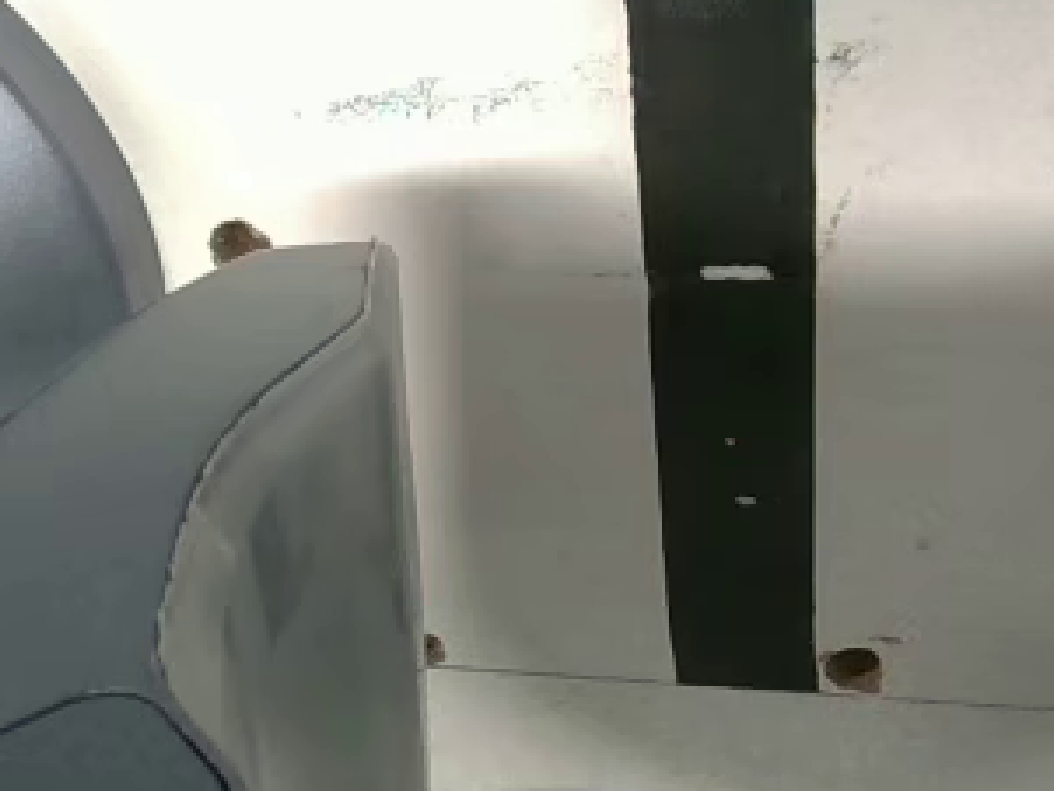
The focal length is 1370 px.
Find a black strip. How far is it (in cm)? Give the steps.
Pixel: (726, 103)
Endpoints: (633, 118), (815, 115)
Span in the image = √((815 - 633)² + (118 - 115)²) = 182 px
Actual span ≈ 2.0 cm
Depth = focal length × actual span / span in the image = 1370 × 2.0 / 182 = 15.1 cm
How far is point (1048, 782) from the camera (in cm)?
19.5
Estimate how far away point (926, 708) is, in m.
0.193
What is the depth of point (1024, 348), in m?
0.160
